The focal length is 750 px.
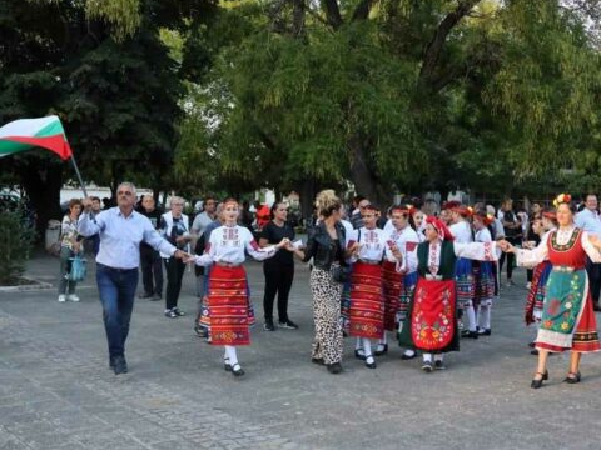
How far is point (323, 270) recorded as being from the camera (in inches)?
297

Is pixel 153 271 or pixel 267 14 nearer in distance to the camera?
pixel 153 271

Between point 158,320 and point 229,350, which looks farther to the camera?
point 158,320

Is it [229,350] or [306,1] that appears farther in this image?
[306,1]

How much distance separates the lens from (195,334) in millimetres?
9551

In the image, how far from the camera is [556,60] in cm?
1395

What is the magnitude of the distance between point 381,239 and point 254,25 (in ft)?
33.7

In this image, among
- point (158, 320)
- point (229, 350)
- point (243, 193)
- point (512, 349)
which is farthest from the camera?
point (243, 193)

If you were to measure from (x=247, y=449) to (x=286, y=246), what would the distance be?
8.80 ft

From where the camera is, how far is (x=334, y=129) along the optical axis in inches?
541

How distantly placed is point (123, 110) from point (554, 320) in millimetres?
16386

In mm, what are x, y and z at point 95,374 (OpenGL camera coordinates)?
(-1977, -1447, -7375)

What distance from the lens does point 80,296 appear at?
12.9 m

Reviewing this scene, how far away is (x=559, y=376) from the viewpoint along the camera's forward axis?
292 inches

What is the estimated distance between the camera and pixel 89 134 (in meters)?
20.9

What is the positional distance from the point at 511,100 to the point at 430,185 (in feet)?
65.7

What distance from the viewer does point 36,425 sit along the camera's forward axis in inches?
225

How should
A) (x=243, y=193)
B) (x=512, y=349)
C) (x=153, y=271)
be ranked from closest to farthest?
(x=512, y=349) < (x=153, y=271) < (x=243, y=193)

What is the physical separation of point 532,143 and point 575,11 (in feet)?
9.41

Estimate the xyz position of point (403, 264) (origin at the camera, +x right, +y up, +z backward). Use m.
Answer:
(1.09, -0.42, -7.91)

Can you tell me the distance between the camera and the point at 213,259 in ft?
24.2

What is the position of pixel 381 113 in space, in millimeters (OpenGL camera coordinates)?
(1459, 2024, -13495)

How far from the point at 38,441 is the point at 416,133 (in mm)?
10472
